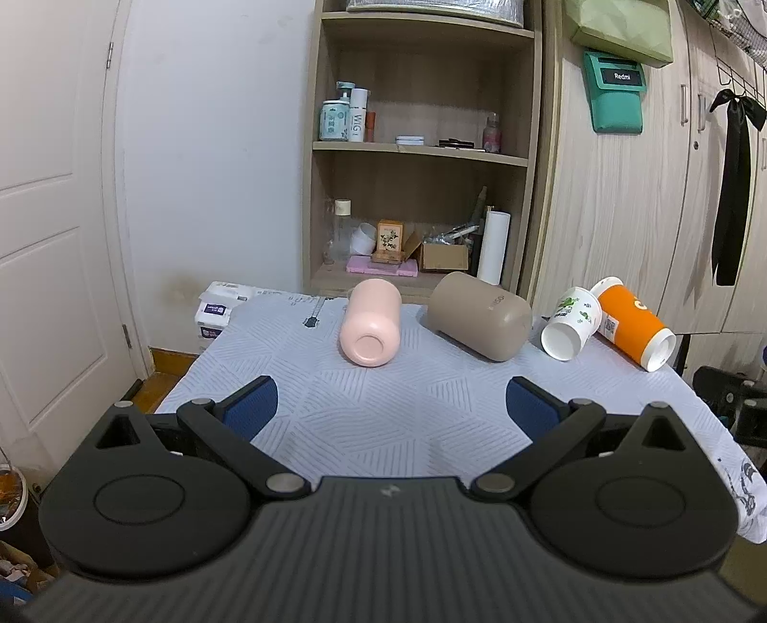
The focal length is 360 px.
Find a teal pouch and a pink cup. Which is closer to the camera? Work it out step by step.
Teal pouch: pixel (616, 83), depth ≈ 50.6 cm
Pink cup: pixel (371, 323), depth ≈ 34.2 cm
Depths: 34.2 < 50.6
Answer: pink cup
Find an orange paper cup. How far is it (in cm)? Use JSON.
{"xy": [629, 325], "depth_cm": 38.8}
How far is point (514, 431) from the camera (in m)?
0.281
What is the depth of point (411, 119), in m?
0.918
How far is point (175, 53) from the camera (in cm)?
87.1
